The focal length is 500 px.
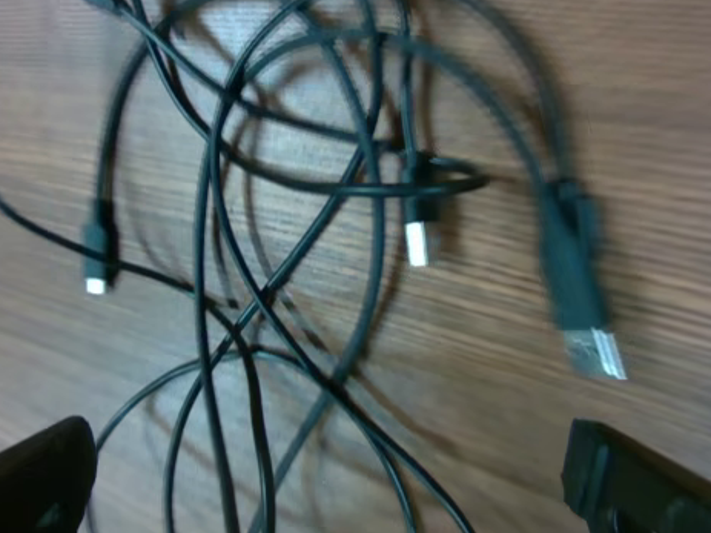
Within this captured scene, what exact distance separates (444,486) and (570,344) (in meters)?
0.065

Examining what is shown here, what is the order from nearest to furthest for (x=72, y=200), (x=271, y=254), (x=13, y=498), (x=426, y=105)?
1. (x=13, y=498)
2. (x=426, y=105)
3. (x=271, y=254)
4. (x=72, y=200)

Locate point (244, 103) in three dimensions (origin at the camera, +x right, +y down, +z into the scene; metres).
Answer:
(-0.039, -0.057, 0.173)

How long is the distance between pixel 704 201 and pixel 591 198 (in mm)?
26

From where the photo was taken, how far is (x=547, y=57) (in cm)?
13.8

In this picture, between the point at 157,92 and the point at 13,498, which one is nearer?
the point at 13,498

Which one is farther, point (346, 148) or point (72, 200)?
point (72, 200)

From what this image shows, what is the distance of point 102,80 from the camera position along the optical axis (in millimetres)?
198

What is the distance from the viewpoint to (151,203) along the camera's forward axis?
19.9 cm

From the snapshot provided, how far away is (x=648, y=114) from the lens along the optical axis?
0.131 metres

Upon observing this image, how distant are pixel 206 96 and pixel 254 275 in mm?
69

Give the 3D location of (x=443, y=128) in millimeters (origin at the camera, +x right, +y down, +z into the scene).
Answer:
(26, -42, 151)

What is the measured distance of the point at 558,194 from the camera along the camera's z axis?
14.0 centimetres

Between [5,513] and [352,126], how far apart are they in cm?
13.3

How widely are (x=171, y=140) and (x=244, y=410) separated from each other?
11.0 centimetres

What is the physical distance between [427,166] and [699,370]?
0.093 metres

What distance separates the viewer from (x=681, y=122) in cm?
12.9

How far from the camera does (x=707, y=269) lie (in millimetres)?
133

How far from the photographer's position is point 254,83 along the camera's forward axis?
0.173 m

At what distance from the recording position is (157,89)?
7.42 inches

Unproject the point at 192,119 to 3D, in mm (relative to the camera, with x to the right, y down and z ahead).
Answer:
(-61, -55, 183)

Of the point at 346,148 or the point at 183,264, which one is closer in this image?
the point at 346,148

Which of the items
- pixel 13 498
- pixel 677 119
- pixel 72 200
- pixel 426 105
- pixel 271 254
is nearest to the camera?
pixel 13 498
